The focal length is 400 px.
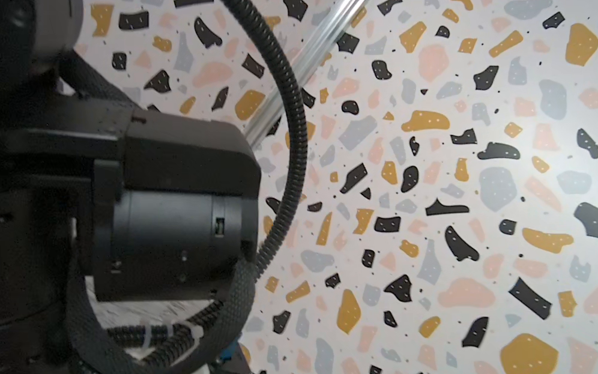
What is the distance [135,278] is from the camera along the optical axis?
141 millimetres

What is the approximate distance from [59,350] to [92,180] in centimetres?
8.0

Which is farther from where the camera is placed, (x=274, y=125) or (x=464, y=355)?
(x=274, y=125)

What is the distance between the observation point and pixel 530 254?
54.1 cm

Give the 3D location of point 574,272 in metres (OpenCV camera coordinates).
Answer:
(0.355, 0.104, 0.510)

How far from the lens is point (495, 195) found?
1.910 ft

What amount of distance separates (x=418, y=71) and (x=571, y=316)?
413 millimetres

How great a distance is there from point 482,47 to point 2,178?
68.1 centimetres

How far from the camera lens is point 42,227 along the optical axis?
0.142 meters

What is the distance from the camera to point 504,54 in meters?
0.629

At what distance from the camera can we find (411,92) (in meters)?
0.690

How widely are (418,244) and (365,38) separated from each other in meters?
0.378

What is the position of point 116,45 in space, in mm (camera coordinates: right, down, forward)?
(-264, -191, 599)

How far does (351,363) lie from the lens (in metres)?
0.620

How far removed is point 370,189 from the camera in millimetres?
681

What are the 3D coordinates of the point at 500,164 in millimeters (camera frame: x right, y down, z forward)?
(297, -31, 591)

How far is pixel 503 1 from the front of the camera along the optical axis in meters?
0.652

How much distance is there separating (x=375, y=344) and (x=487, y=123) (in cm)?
35.9

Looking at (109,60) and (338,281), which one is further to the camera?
(338,281)

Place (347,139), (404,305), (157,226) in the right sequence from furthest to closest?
(347,139) > (404,305) > (157,226)

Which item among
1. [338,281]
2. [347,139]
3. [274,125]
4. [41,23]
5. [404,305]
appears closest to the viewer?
[41,23]

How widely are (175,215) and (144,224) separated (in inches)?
0.40

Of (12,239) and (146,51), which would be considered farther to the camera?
(146,51)
